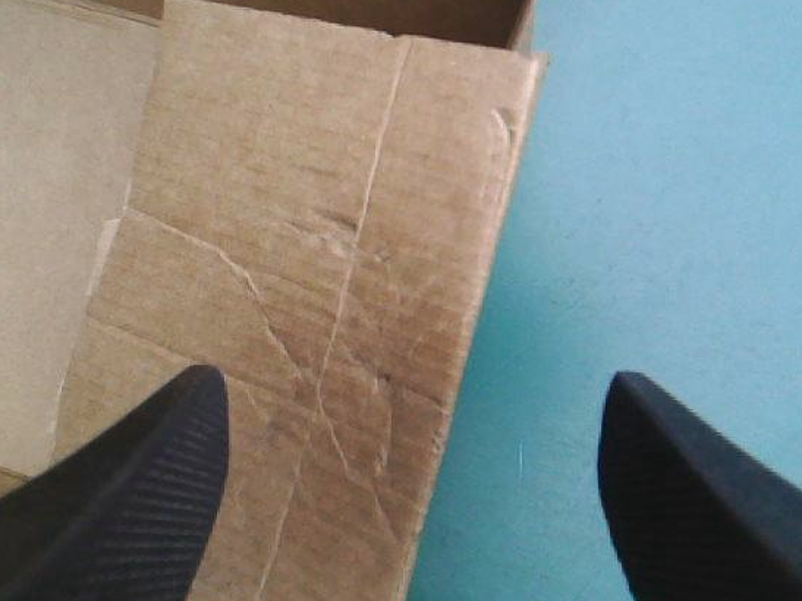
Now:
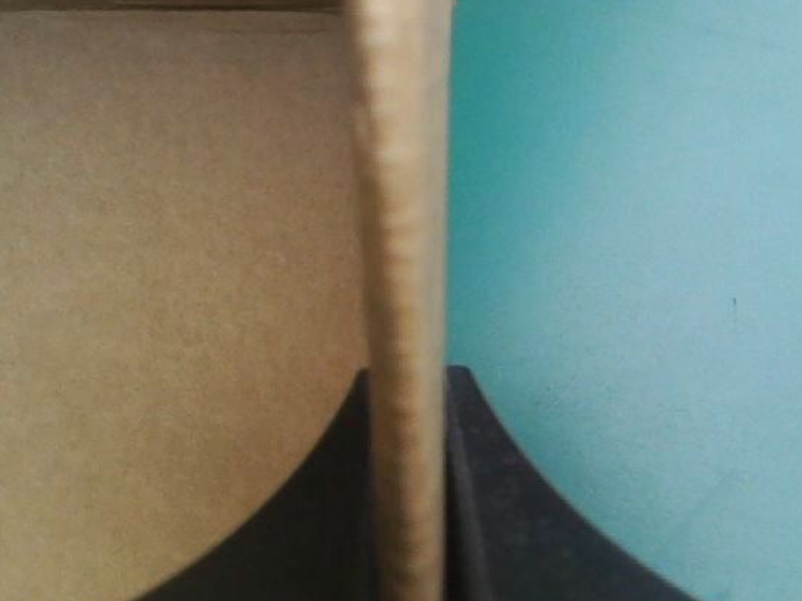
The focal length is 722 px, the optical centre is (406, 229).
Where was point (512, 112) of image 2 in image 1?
out of view
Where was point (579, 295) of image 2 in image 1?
[639, 142]
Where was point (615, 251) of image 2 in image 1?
[704, 72]
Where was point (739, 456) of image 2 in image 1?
out of view
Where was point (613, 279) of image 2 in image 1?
[695, 119]
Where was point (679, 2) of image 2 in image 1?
out of view
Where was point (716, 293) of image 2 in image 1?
out of view
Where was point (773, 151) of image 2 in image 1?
out of view
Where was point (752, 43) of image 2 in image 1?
out of view
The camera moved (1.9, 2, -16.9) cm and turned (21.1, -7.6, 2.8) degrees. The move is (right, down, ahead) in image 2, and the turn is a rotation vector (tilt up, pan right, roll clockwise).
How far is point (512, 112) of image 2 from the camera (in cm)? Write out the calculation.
Same point in image 1: out of view, so can't triangulate
Depth ~ 46.3 cm
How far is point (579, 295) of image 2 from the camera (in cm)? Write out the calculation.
Same point in image 1: (639, 142)
Lens distortion: small
With the camera's turn undone = (639, 142) rotated by (-21.1, 7.6, -2.8) degrees = (759, 400)
Shift in x = 759 - 579 = 180 px
Pixels from centre = 759 - 406 = 353 px
Depth = (focal length * move right - pixels from centre * move ahead) / shift = (722 * 1.9 - 353 * (-16.9)) / 180 = (1371.8 - (-5965.7)) / 180 = 7337.5 / 180 = 40.8 cm
